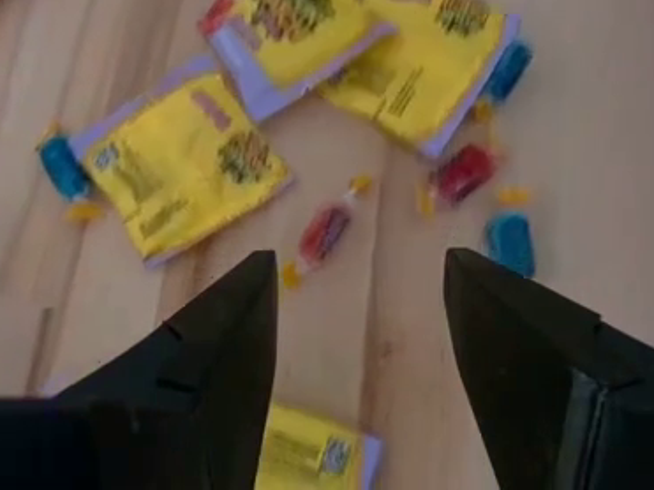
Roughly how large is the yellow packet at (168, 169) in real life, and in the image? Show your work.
Actual size ≈ 7.3 cm
Edges: (114, 204), (249, 118)
Size in pixels = √((249 - 114)² + (204 - 118)²) = 160 px
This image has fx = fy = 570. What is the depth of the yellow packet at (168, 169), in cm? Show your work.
Distance = focal length · actual size / size in pixels = 570 · 7.3 / 160 = 26.0 cm
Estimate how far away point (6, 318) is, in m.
0.260
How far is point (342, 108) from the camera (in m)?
0.268
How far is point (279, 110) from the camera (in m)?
0.275
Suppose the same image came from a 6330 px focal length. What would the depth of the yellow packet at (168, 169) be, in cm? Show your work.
Distance = focal length · actual size / size in pixels = 6330 · 7.3 / 160 = 288.8 cm
